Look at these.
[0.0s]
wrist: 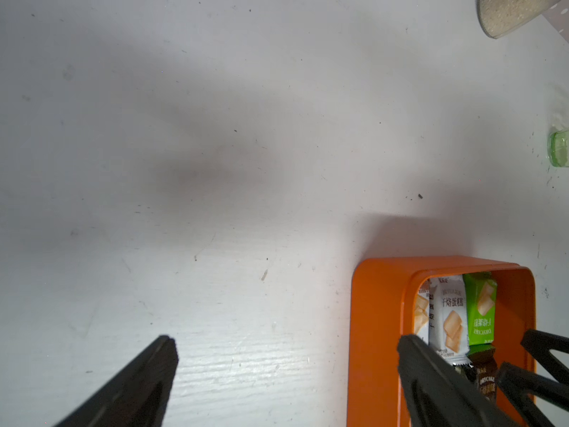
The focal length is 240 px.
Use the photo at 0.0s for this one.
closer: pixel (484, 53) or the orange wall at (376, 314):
The orange wall at (376, 314).
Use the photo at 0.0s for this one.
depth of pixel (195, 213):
16.1 centimeters.
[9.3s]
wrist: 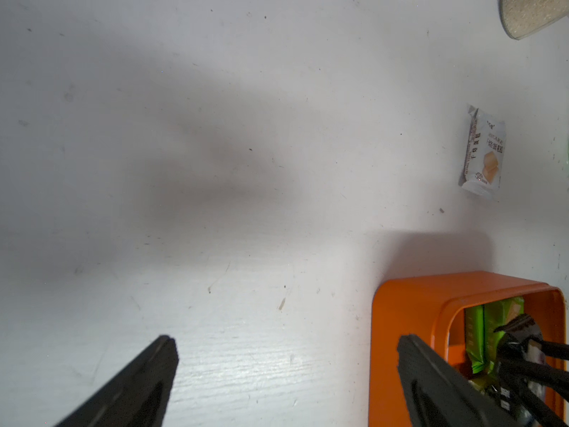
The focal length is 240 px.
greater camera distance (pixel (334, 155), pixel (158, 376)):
Pixel (334, 155).
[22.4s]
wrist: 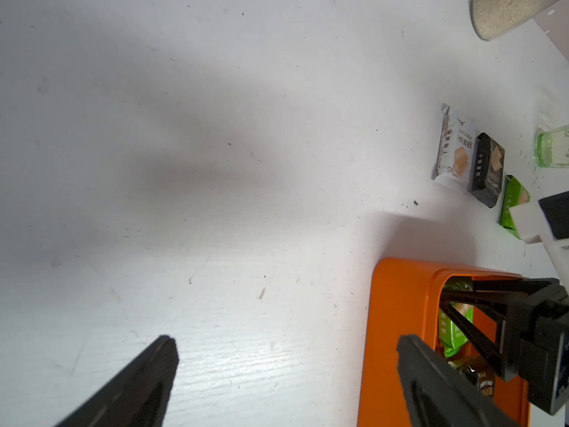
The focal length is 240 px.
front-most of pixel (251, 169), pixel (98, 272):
Pixel (98, 272).
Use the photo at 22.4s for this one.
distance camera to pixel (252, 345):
17.2 centimeters.
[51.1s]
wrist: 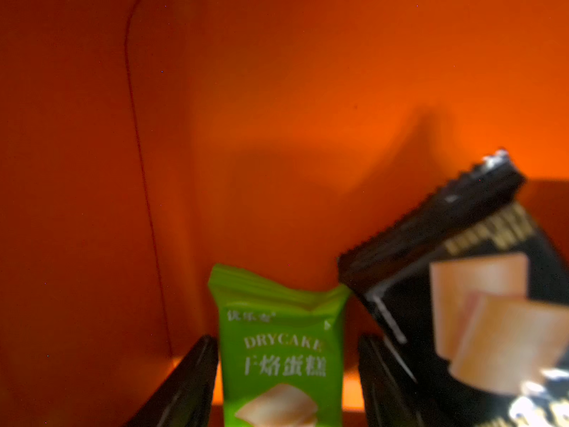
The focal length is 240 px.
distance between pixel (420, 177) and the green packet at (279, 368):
7.9 centimeters.
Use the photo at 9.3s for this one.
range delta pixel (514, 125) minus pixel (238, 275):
14.1 centimeters.
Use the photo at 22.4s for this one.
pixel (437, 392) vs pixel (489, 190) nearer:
Pixel (437, 392).
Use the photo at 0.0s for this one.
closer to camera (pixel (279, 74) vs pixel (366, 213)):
Pixel (279, 74).
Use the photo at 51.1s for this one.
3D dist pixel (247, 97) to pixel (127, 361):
9.3 centimeters.
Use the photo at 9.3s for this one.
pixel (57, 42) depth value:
11.9 centimeters.
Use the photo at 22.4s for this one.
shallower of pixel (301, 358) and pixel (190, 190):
Pixel (190, 190).
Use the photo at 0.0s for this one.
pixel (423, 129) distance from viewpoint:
25.5 centimeters.
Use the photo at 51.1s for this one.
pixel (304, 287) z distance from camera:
9.3 centimeters.
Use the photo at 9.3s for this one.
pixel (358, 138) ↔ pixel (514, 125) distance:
25.9 centimeters.
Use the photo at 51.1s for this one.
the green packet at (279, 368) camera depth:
8.7 centimeters.
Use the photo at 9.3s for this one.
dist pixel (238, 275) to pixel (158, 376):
7.5 centimeters.
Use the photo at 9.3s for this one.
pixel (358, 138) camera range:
19.6 centimeters.
